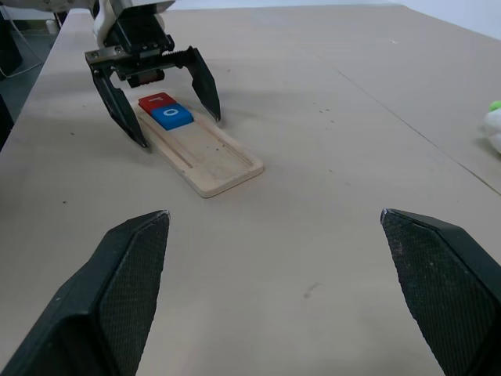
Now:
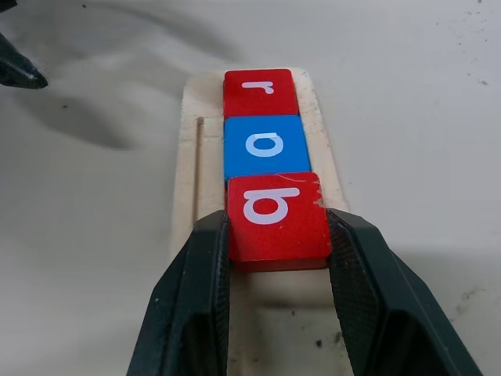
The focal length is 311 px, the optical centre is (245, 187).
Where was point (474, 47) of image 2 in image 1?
[332, 151]
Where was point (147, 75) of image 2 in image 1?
[131, 176]
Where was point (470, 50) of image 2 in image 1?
[329, 153]
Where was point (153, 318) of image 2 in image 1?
on the gripper
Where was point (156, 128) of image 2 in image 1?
[139, 208]
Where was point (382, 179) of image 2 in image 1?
[273, 228]
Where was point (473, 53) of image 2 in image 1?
[331, 154]
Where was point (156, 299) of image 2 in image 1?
on the gripper
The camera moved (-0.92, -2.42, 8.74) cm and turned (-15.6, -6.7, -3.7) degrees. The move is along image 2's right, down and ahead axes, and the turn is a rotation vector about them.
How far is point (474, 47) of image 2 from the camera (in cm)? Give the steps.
In image 1: (332, 151)
Lens distortion: small
Corrected for the turn = (332, 151) rotated by (15.6, 6.7, 3.7) degrees = (386, 64)
Shift in x = 386 − 474 = -88 px
Pixels from centre = 386 − 245 = 141 px
Depth = (focal length × move right − pixels from centre × move ahead) / shift = (311 × (-0.92) − 141 × 8.74) / (-88) = (-286.12 − 1232.34) / (-88) = -1518.46 / (-88) = 17.3 cm
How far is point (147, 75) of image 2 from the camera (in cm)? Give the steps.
In image 1: (131, 176)
Lens distortion: small
Corrected for the turn = (131, 176) rotated by (15.6, 6.7, 3.7) degrees = (170, 84)
Shift in x = 170 − 147 = 23 px
Pixels from centre = 170 − 245 = -75 px
Depth = (focal length × move right − pixels from centre × move ahead) / shift = (311 × (-0.92) − (-75) × 8.74) / 23 = (-286.12 − (-655.5)) / 23 = 369.38 / 23 = 16.1 cm
